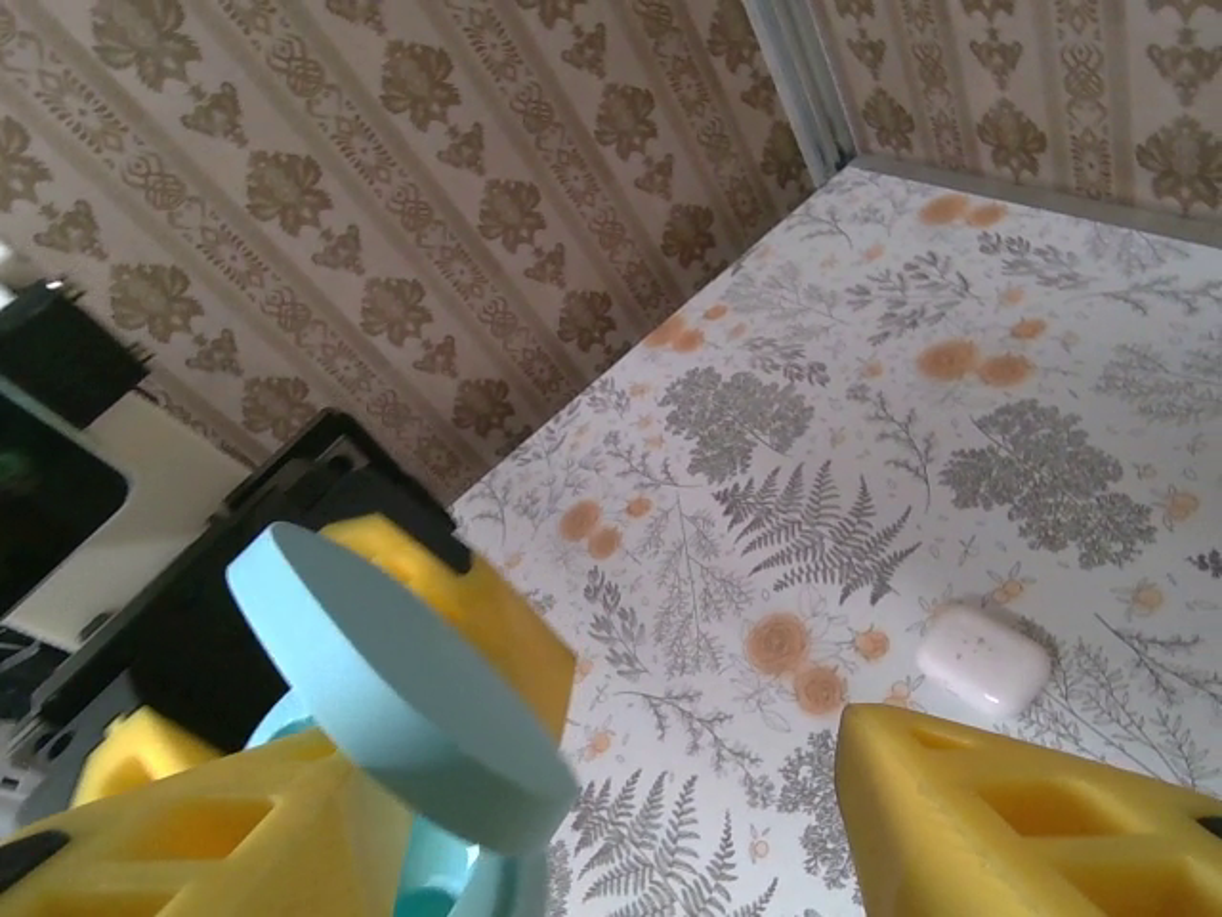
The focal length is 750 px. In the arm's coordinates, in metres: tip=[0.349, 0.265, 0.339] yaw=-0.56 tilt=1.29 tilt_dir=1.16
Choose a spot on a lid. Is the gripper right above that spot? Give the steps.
Lid: pixel (401, 688)
Spot straight below the gripper: below the picture
Offset right in the picture: about -0.011 m
Offset up in the picture: about -0.002 m
Picture right, in the arm's axes = (cos(yaw), sin(yaw)) = (cos(-0.56), sin(-0.56)) = (0.847, -0.531)
Picture up, in the arm's axes = (-sin(yaw), cos(yaw)) = (0.531, 0.847)
Move = offset right * picture right + offset up * picture up = -0.011 * (0.847, -0.531) + (-0.002) * (0.531, 0.847) = (-0.010, 0.004) m
Target = tip + move = (0.349, 0.265) + (-0.010, 0.004) = (0.339, 0.269) m
Length of the move = sqrt((-0.010)^2 + 0.004^2) = 0.011 m
Lined up (within 0.02 m)? 0.011 < 0.02, so yes
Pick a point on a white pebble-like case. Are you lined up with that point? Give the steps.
White pebble-like case: pixel (984, 660)
Spot straight below the gripper: below the picture
Offset right in the picture: about 0.050 m
Offset up in the picture: about 0.154 m
Picture right, in the arm's axes = (cos(yaw), sin(yaw)) = (cos(-0.56), sin(-0.56)) = (0.847, -0.531)
Picture up, in the arm's axes = (-sin(yaw), cos(yaw)) = (0.531, 0.847)
Move = offset right * picture right + offset up * picture up = 0.050 * (0.847, -0.531) + 0.154 * (0.531, 0.847) = (0.124, 0.104) m
Target = tip + move = (0.349, 0.265) + (0.124, 0.104) = (0.473, 0.369) m
Length of the move = sqrt(0.124^2 + 0.104^2) = 0.162 m
Lined up (within 0.02 m)? 0.162 >= 0.02, so no
